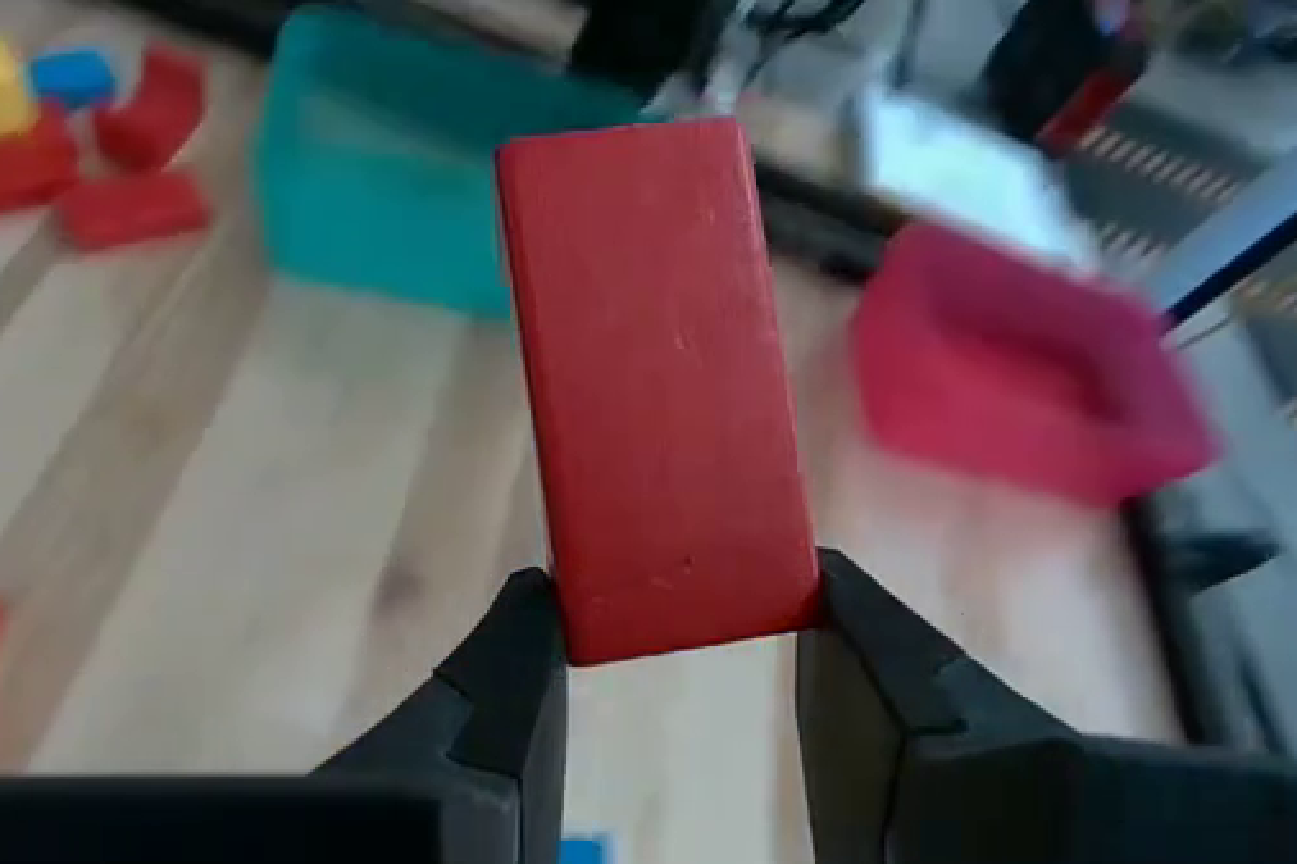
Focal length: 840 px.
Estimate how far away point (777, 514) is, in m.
0.092
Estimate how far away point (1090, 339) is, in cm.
53.2
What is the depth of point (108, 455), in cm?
32.2
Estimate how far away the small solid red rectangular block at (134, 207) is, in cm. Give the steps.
Real size ~ 5.9 cm
Edges: (62, 221), (200, 195)
Size in pixels = sqrt((200 - 62)**2 + (221 - 195)**2) = 140 px
Distance from the camera = focal length * real size / size in pixels = 840 * 5.9 / 140 = 35.4 cm
